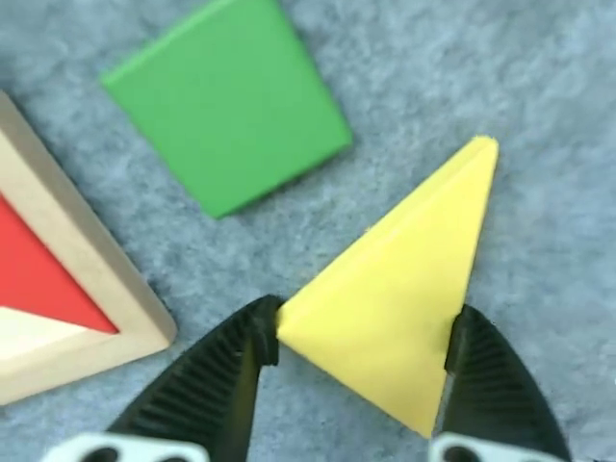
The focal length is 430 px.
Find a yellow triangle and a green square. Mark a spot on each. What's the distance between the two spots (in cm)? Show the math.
Yellow triangle: pixel (395, 309), depth ≈ 10.7 cm
Green square: pixel (226, 102), depth ≈ 8.2 cm
Offset across the image ≈ 5.7 cm
Depth offset = 10.7 − 8.2 = 2.5 cm
Straight-line distance = √(offset across the image² + depth offset²) = √(5.7² + 2.5²) = 6.2 cm
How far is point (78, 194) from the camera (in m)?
0.10
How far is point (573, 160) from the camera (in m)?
0.10
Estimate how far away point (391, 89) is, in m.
0.09
